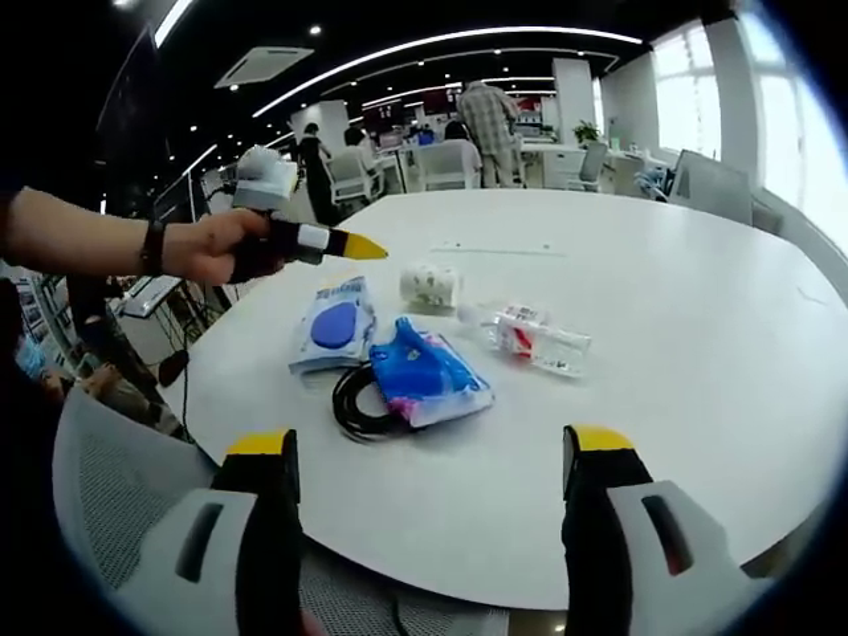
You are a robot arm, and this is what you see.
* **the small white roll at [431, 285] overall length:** 9 cm
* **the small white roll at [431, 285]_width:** 6 cm
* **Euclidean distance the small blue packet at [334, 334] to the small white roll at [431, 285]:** 16 cm
